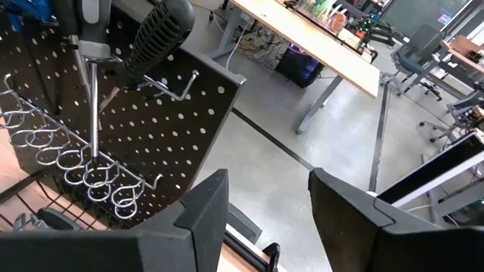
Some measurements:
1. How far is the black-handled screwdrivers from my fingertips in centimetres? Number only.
12.1
